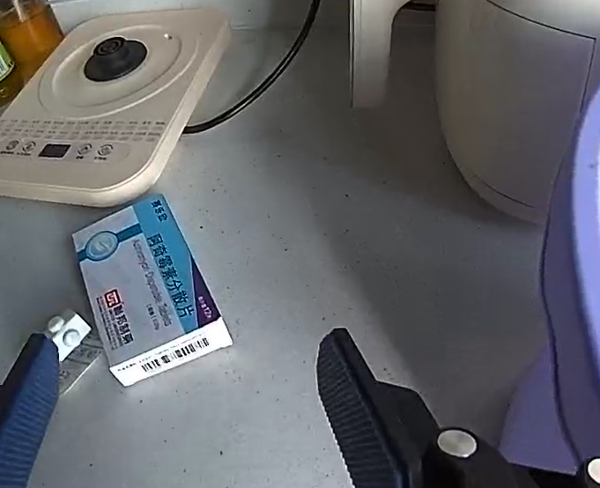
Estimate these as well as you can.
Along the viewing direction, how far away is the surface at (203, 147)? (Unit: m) 0.383 metres.
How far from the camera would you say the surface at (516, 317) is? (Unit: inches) 10.9 inches.
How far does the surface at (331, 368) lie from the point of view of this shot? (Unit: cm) 11.2 centimetres.
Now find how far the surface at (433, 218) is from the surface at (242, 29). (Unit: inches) 10.7 inches.
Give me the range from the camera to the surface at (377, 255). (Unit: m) 0.311 metres.
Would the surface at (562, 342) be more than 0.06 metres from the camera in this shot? Yep.
